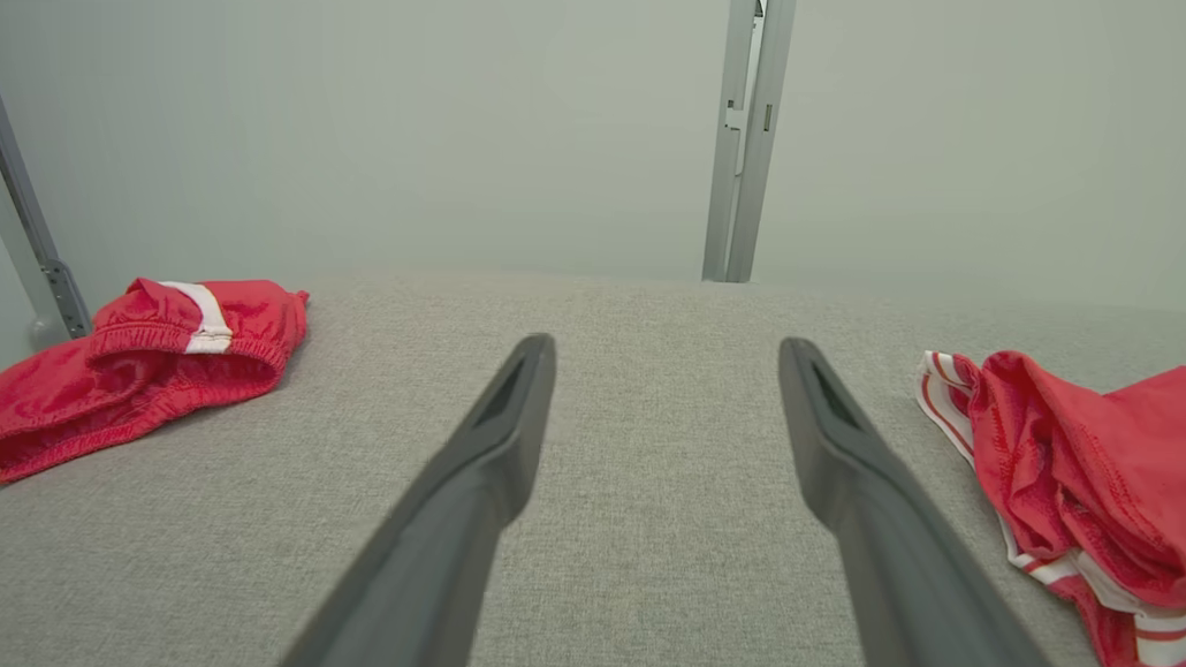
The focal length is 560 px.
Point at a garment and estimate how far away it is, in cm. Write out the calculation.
Pixel: (185, 350)
Endpoints: (103, 307), (147, 432)
Span in the image = √((147 - 103)² + (432 - 307)²) = 133 px
True span ≈ 7.5 cm
Depth = focal length · true span / span in the image = 560 · 7.5 / 133 = 31.6 cm
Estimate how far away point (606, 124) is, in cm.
76.8
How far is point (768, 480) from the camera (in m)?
0.295
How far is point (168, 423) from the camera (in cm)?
32.0
